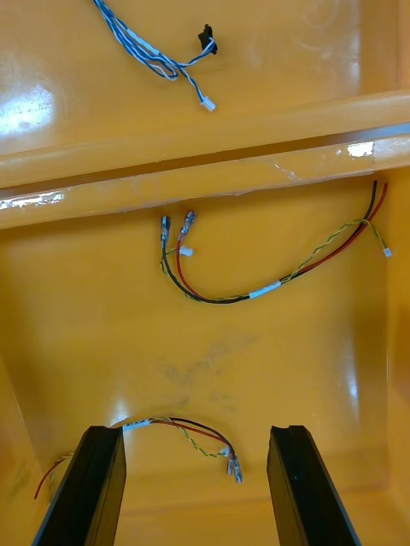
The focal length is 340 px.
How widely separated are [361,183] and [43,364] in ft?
0.887

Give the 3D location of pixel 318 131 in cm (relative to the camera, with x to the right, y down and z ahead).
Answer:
(5.7, -6.6, 15.7)

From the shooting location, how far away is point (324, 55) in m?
0.205

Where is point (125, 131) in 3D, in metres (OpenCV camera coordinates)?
(-0.047, -0.091, 0.218)

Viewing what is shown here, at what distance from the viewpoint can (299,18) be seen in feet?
0.654

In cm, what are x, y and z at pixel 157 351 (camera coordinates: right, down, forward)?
(-3.1, 6.1, 26.0)

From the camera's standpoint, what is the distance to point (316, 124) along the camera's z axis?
157 millimetres

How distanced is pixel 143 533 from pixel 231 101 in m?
0.351

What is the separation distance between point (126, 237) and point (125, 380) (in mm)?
114

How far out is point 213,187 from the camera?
0.164m

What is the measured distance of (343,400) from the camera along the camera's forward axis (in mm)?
271

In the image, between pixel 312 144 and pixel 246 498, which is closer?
pixel 312 144

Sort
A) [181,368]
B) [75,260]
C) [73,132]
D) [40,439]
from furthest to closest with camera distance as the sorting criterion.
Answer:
[40,439]
[181,368]
[75,260]
[73,132]

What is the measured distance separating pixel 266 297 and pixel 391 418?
147 mm

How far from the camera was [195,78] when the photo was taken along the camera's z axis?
0.208 metres

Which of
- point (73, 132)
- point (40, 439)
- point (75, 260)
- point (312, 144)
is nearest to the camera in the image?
point (312, 144)

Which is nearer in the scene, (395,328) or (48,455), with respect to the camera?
(395,328)

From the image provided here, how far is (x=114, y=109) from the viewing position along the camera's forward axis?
214 millimetres

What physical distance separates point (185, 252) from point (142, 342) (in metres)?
0.079

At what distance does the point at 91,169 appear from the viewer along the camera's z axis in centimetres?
16.4

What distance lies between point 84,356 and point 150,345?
54 millimetres

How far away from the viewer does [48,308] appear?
252mm

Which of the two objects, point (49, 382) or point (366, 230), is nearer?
point (366, 230)
